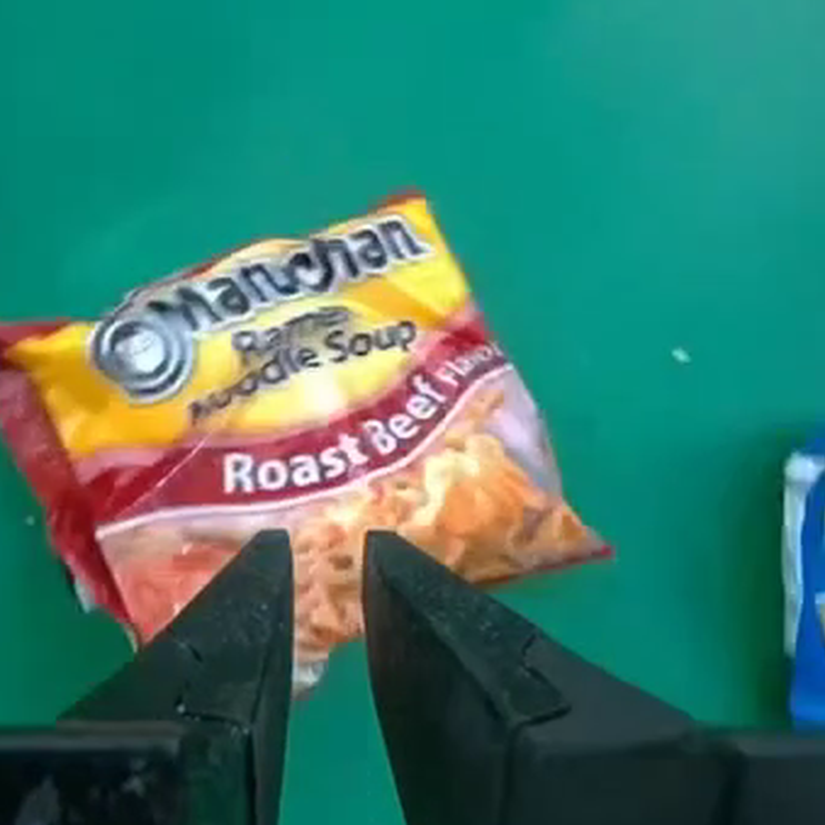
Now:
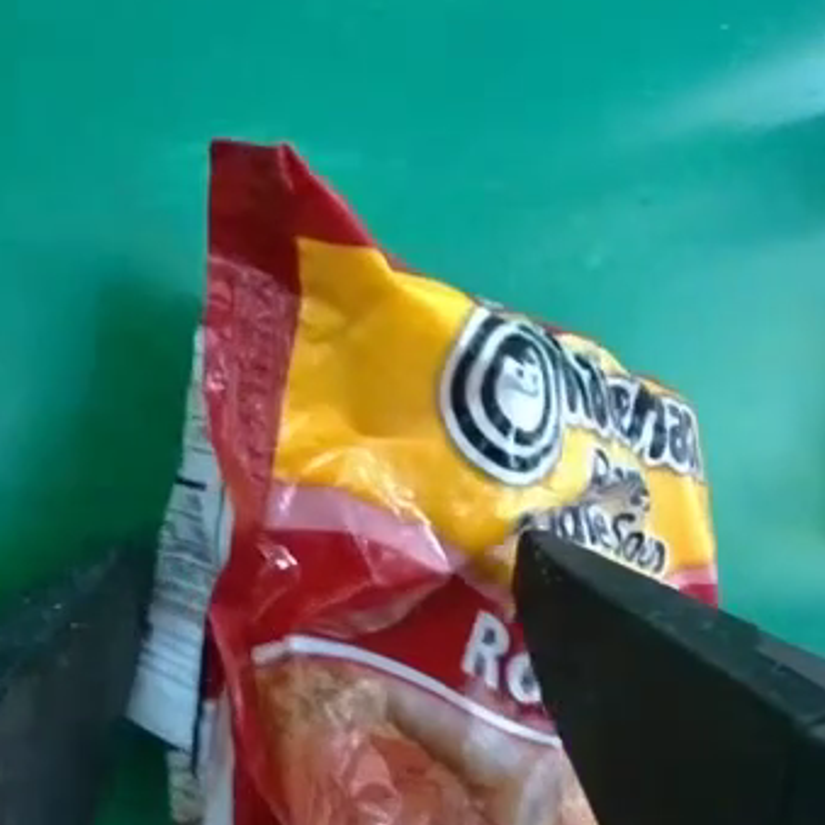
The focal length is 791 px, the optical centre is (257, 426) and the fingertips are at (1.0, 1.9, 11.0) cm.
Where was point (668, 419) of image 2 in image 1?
[353, 247]
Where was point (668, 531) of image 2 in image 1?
[403, 311]
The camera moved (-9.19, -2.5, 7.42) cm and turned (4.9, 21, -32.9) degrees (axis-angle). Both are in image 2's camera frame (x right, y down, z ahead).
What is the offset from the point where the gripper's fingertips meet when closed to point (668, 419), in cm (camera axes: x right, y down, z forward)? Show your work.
Same point in image 1: (353, 247)
Lens distortion: small
With the camera's turn undone = (353, 247) rotated by (-4.9, -21, 32.9) degrees = (139, 312)
Shift in x = 139 - 668 = -529 px
Pixels from centre = 139 - 257 = -118 px
Depth = (focal length * move right - pixels from centre * move ahead) / shift = (791 * (-9.19) - (-118) * 7.42) / (-529) = (-7269.29 - (-875.56)) / (-529) = -6393.73 / (-529) = 12.1 cm
Right of the camera = (x - centre x) * depth / focal length = (668 - 257) * 12.1 / 791 = 6.3 cm
Down from the camera = (y - centre y) * depth / focal length = (419 - 426) * 12.1 / 791 = -0.1 cm
Offset = (right, down, depth) - fingertips = (6.3, -0.1, 12.1) - (1.0, 1.9, 11.0) = (5.3, -2.0, 1.1) cm
Would closing now pinch that exact spot? no
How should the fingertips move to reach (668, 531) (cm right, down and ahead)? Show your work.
Same point in image 1: (403, 311)
Lens distortion: small
With the camera's turn undone = (403, 311) rotated by (-4.9, -21, 32.9) degrees = (145, 392)
Shift in x = 145 - 668 = -523 px
Pixels from centre = 145 - 257 = -112 px
Depth = (focal length * move right - pixels from centre * move ahead) / shift = (791 * (-9.19) - (-112) * 7.42) / (-523) = (-7269.29 - (-831.04)) / (-523) = -6438.25 / (-523) = 12.3 cm
Right of the camera = (x - centre x) * depth / focal length = (668 - 257) * 12.3 / 791 = 6.4 cm
Down from the camera = (y - centre y) * depth / focal length = (531 - 426) * 12.3 / 791 = 1.6 cm
Offset = (right, down, depth) - fingertips = (6.4, 1.6, 12.3) - (1.0, 1.9, 11.0) = (5.4, -0.3, 1.3) cm
Would closing now pinch that exact spot? no
